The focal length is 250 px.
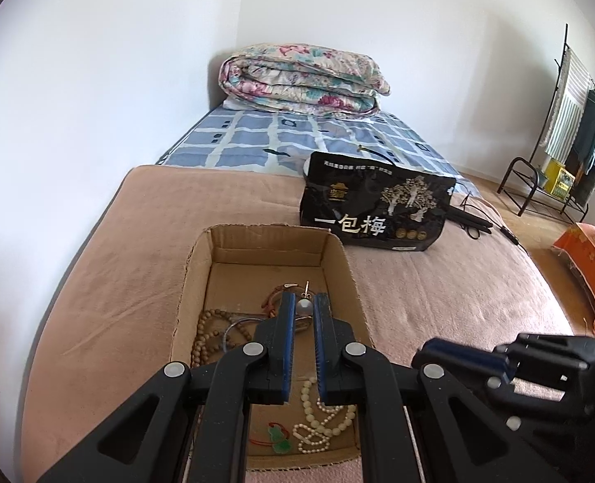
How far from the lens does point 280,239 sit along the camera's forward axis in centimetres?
32.5

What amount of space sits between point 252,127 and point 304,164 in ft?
1.208

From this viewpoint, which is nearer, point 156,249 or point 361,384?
point 361,384

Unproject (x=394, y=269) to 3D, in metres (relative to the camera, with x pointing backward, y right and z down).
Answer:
(-0.371, 0.148, 0.044)

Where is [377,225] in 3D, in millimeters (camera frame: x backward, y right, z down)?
(-374, 122, -24)

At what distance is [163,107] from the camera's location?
0.547m

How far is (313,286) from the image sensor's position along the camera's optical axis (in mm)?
325

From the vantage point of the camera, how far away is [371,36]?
109.7 cm

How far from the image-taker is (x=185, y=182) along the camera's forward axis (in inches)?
18.23

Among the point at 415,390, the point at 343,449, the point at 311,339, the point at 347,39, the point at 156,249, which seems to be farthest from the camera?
the point at 347,39

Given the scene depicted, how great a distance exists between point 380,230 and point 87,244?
479 millimetres

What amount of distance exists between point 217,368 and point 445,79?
1922 millimetres

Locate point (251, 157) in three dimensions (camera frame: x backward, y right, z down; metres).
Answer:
(-0.612, -0.118, -0.212)

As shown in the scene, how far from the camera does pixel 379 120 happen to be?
3.891 feet

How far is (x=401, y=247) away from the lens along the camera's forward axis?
0.397 meters

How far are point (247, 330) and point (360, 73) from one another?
103.6cm

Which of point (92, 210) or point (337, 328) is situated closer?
point (337, 328)

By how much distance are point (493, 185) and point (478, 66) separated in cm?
103.7

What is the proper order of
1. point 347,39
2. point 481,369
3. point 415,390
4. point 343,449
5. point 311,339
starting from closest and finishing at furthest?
point 415,390 → point 481,369 → point 343,449 → point 311,339 → point 347,39

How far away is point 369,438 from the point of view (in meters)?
0.045

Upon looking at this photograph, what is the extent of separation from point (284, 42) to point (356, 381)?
1596 millimetres

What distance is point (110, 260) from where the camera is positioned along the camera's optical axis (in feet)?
0.995

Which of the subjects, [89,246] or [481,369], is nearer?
[481,369]
